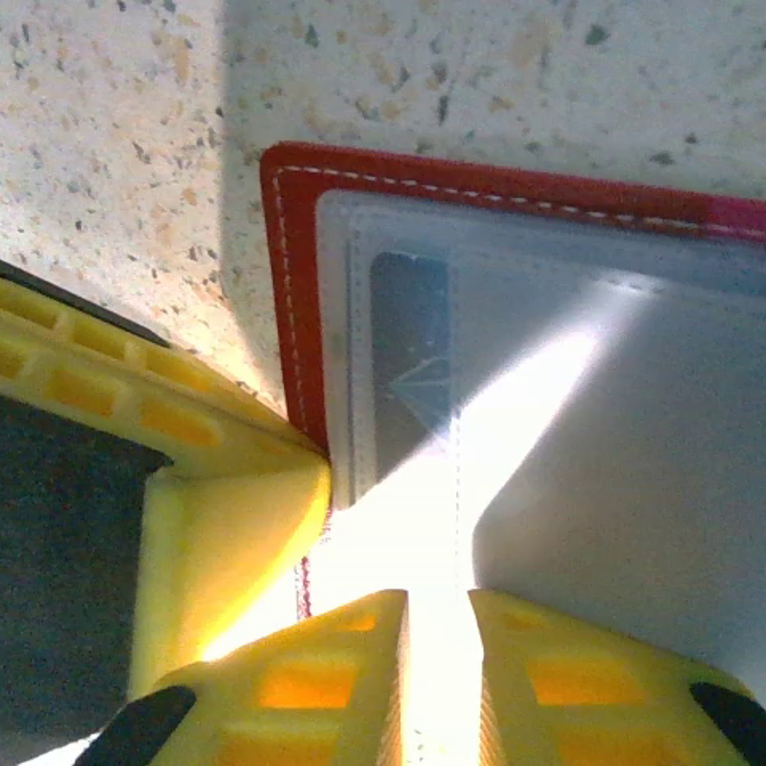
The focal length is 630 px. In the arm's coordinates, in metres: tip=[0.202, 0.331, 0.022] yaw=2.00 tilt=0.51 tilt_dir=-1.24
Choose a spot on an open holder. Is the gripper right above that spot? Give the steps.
Open holder: at (586, 200)
Going straight down, the gripper lands at: (458, 593)
Gap right in the picture ≈ 0.015 m
Gap up in the picture ≈ 0.060 m
Picture right, in the arm's axes = (cos(yaw), sin(yaw)) = (cos(2.00), sin(2.00)) = (-0.416, 0.909)
Picture up, in the arm's axes = (-sin(yaw), cos(yaw)) = (-0.909, -0.416)
Move = gap right × picture right + gap up × picture up = 0.015 × (-0.416, 0.909) + 0.060 × (-0.909, -0.416) = (-0.061, -0.011) m
Goal = tip + move = (0.202, 0.331) + (-0.061, -0.011) = (0.141, 0.320) m
Distance to move = √((-0.061)² + (-0.011)²) = 0.062 m
Lined up (within 0.02 m)? 0.062 ≥ 0.02, so no
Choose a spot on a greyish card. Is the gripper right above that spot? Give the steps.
Greyish card: at (410, 343)
Going straight down, the gripper lands at: (458, 593)
Gap right in the picture ≈ -0.006 m
Gap up in the picture ≈ 0.041 m
Picture right, in the arm's axes = (cos(yaw), sin(yaw)) = (cos(2.00), sin(2.00)) = (-0.416, 0.909)
Picture up, in the arm's axes = (-sin(yaw), cos(yaw)) = (-0.909, -0.416)
Move = gap right × picture right + gap up × picture up = -0.006 × (-0.416, 0.909) + 0.041 × (-0.909, -0.416) = (-0.035, -0.023) m
Goal = tip + move = (0.202, 0.331) + (-0.035, -0.023) = (0.167, 0.308) m
Distance to move = √((-0.035)² + (-0.023)²) = 0.042 m
Lined up (within 0.02 m)? 0.042 ≥ 0.02, so no
